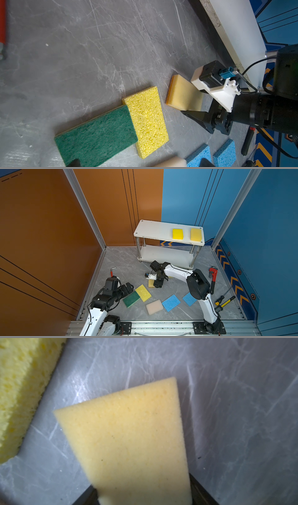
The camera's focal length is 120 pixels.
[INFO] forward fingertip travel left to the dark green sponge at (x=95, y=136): 0.08 metres.
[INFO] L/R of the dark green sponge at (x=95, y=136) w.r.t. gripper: Left.
